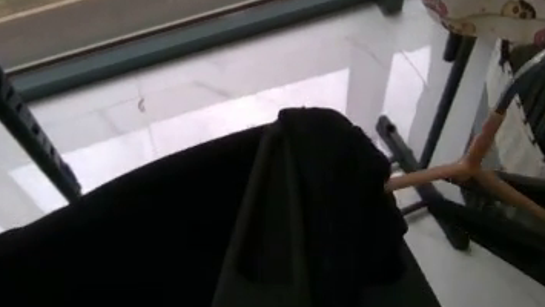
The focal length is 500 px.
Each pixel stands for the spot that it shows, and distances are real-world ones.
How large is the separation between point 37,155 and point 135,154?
652mm

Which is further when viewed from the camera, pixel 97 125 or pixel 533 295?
pixel 97 125

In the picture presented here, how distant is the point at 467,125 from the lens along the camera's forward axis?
131.5cm

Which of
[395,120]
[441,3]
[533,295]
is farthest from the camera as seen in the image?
[395,120]

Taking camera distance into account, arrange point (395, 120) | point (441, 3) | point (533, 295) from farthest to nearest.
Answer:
point (395, 120), point (533, 295), point (441, 3)

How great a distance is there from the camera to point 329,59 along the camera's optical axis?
1.46m

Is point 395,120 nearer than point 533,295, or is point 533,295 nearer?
point 533,295

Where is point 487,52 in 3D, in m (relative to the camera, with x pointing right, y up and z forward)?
(0.624, 0.292, 1.452)

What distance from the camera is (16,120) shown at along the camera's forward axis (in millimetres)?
589

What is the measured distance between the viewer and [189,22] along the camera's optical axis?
1471 mm

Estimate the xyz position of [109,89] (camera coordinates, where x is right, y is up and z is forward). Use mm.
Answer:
(-468, 183, 1415)

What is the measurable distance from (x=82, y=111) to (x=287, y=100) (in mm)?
577

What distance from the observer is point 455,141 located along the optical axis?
1289 mm

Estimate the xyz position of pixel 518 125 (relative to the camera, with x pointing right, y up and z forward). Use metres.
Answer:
(0.416, 0.048, 0.851)

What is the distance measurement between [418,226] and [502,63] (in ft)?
1.45

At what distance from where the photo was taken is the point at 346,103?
1373 mm

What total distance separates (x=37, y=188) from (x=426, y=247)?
0.96 metres

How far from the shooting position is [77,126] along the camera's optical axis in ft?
4.42

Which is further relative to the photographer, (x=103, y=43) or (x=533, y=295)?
(x=103, y=43)

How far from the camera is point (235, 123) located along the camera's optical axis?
4.401 ft

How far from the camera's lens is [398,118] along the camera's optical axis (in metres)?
1.34

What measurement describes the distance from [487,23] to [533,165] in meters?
0.27

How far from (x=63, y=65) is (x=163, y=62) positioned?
0.28 meters
